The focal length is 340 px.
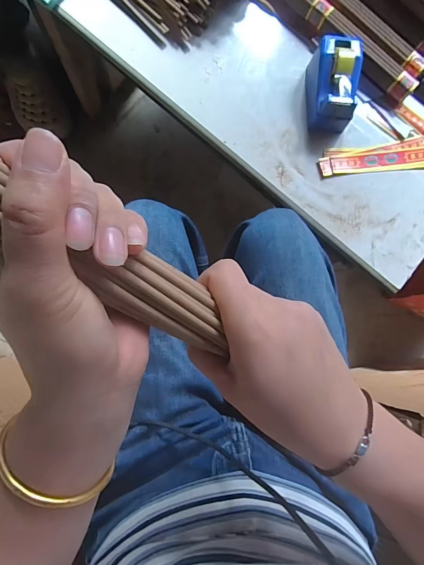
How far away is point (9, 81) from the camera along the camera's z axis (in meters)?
0.80

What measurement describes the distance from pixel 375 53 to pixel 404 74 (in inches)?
1.87

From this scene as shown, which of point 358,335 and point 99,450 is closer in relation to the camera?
point 99,450

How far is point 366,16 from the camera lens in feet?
1.50

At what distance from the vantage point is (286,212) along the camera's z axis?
427mm

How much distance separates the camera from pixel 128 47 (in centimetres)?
45.1

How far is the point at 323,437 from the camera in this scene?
0.583 ft

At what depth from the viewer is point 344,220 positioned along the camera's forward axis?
1.453 feet

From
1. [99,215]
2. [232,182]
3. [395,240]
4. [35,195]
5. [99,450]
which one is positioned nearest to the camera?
[35,195]

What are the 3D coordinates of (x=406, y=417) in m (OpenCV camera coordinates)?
(0.257, 0.179, 0.454)

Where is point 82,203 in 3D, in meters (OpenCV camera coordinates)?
(-0.049, -0.030, 0.130)

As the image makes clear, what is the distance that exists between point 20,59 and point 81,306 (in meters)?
0.90

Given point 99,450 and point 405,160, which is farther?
point 405,160

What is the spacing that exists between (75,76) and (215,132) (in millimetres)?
470

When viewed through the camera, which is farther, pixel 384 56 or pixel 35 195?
pixel 384 56

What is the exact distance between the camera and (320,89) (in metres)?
0.42

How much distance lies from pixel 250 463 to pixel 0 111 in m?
0.95

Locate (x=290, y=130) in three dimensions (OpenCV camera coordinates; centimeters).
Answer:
(10.3, -20.0, 45.2)

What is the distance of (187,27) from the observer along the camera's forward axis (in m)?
0.45

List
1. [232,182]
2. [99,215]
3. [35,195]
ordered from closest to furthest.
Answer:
[35,195], [99,215], [232,182]

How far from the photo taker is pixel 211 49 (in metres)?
0.46

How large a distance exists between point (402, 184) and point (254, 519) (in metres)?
0.43

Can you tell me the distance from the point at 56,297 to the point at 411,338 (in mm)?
912
